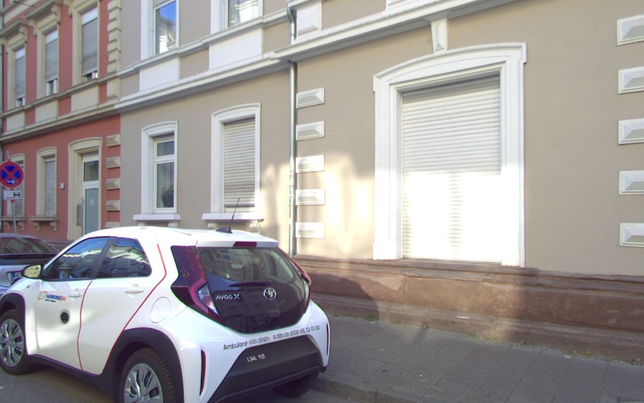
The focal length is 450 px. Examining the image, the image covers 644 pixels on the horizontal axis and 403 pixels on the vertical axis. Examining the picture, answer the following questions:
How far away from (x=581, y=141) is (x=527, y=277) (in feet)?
5.30

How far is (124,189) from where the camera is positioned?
1073 centimetres

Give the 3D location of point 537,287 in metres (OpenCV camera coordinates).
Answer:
(2.48, 0.97, 5.54)

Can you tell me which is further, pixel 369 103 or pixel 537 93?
pixel 369 103

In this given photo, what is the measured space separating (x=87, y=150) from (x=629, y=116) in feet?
38.4

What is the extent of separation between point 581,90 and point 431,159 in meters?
1.92

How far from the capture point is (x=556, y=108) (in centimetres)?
556

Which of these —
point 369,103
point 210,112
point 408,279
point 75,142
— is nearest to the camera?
point 408,279

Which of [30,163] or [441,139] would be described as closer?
[441,139]

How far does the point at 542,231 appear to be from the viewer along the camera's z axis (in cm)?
563

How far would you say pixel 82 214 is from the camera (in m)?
12.2

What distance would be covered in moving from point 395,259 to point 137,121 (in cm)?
715

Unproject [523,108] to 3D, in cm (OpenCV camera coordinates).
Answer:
(240, -108, 575)

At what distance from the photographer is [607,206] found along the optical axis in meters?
5.29

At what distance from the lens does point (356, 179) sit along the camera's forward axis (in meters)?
6.98

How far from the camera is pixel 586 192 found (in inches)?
212

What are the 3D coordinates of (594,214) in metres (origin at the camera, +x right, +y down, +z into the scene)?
(3.00, 0.15, 5.37)

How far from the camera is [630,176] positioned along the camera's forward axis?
17.0 ft

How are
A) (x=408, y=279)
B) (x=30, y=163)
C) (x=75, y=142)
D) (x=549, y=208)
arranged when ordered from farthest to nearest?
1. (x=30, y=163)
2. (x=75, y=142)
3. (x=408, y=279)
4. (x=549, y=208)

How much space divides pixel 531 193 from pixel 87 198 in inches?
437

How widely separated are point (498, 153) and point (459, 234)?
1145 millimetres

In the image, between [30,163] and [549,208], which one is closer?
[549,208]

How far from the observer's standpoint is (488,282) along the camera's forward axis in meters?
5.83
